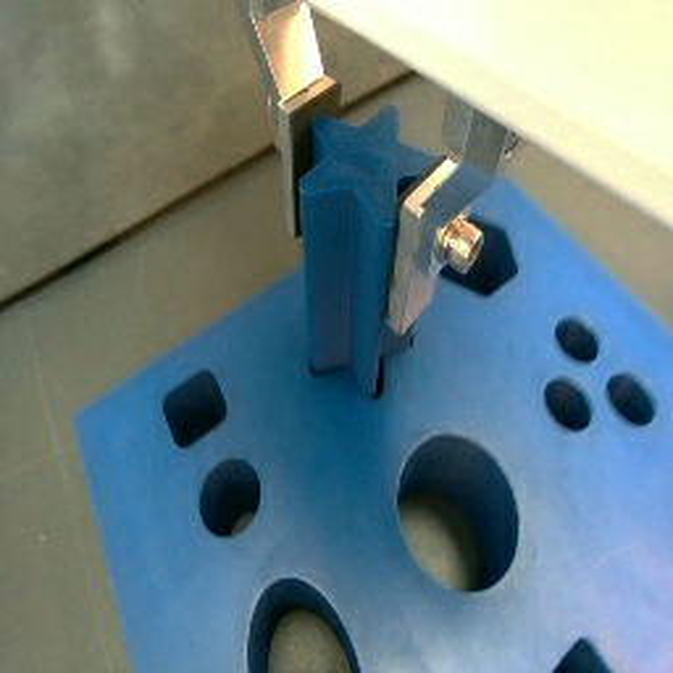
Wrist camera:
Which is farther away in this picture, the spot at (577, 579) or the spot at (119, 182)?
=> The spot at (119, 182).
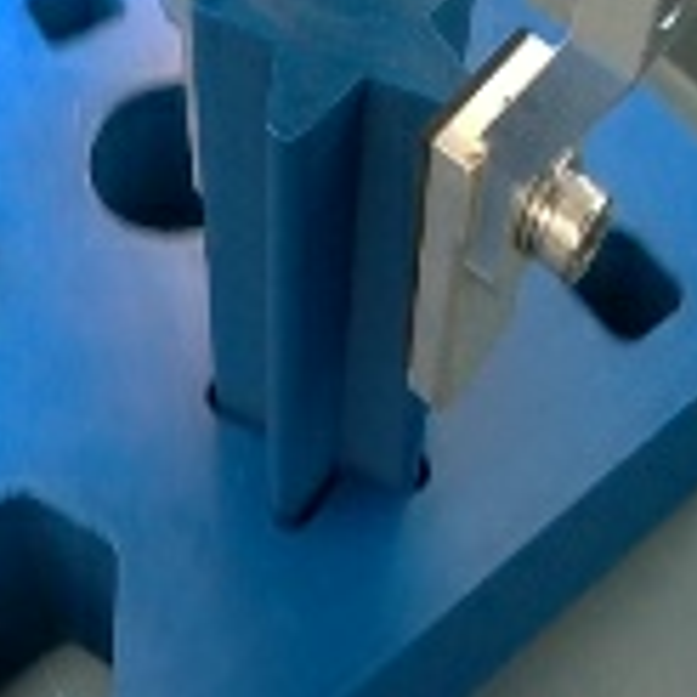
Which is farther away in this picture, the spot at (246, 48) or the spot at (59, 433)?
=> The spot at (59, 433).
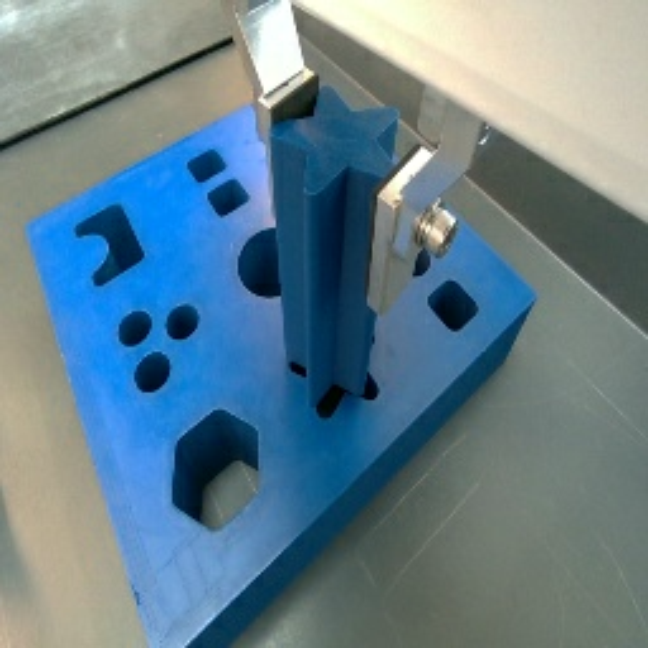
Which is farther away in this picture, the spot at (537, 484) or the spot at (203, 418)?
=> The spot at (537, 484).
